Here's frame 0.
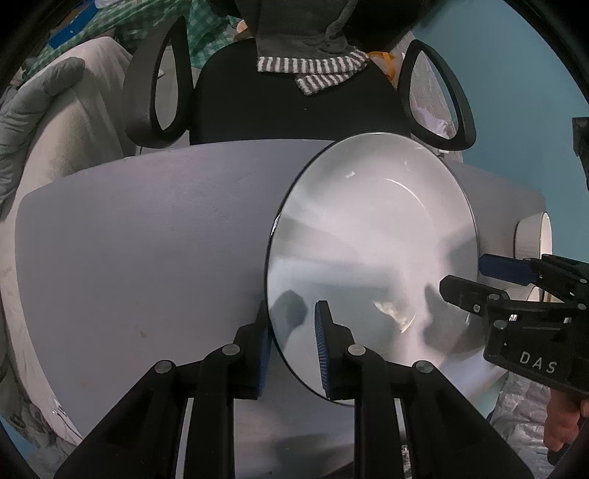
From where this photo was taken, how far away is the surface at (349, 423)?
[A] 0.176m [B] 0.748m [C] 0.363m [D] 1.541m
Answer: A
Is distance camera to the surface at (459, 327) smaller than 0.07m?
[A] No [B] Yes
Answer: A
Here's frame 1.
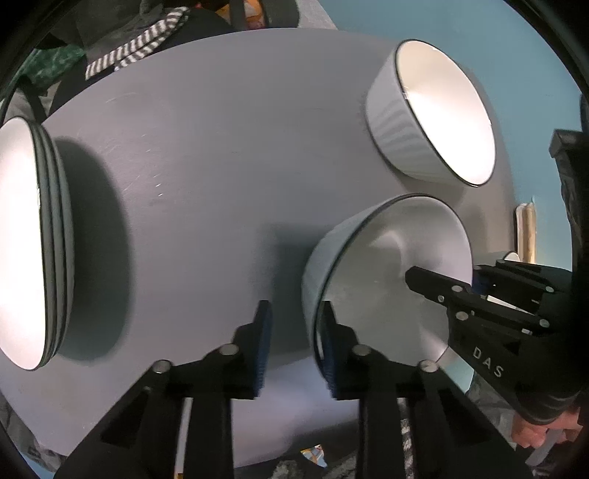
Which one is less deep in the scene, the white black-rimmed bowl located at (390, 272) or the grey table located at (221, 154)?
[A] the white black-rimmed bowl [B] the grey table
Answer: B
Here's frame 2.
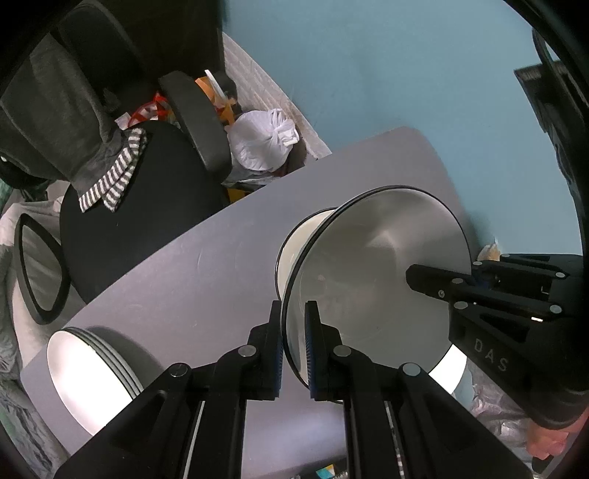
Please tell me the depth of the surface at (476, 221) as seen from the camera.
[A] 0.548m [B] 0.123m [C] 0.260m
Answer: C
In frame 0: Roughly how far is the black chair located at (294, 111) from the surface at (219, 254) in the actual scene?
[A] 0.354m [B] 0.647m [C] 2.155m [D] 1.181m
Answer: A
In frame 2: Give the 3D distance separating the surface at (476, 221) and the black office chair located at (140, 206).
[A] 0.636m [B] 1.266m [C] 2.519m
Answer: A
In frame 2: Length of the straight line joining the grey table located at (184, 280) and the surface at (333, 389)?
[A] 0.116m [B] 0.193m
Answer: B
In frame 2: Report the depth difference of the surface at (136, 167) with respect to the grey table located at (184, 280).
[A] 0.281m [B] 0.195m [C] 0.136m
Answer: B
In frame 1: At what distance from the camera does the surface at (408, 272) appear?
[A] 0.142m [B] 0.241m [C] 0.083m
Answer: A
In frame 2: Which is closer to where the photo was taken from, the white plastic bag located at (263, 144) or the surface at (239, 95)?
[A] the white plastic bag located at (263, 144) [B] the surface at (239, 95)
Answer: A
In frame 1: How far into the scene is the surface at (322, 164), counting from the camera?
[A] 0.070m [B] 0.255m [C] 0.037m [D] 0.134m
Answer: D
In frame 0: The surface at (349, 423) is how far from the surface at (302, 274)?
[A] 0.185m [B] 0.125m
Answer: A
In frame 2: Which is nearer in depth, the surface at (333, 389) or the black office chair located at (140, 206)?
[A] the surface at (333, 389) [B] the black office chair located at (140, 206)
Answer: A
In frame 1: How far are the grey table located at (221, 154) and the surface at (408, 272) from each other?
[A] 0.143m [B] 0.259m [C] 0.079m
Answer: A
